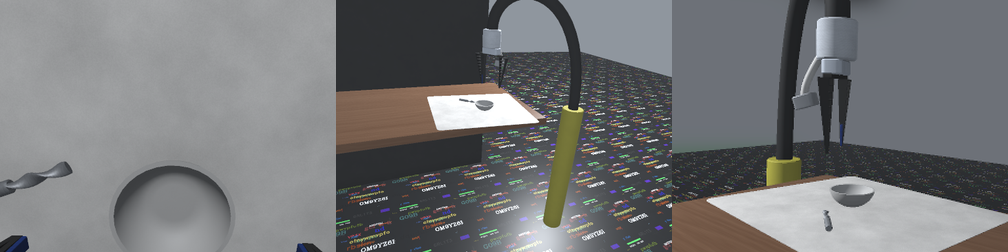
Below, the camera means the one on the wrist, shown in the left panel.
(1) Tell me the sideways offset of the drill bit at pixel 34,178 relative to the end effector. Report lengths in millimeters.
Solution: Should be 95 millimeters left.
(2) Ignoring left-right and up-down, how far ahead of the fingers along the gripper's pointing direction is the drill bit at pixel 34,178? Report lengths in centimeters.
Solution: Something like 8 centimeters.
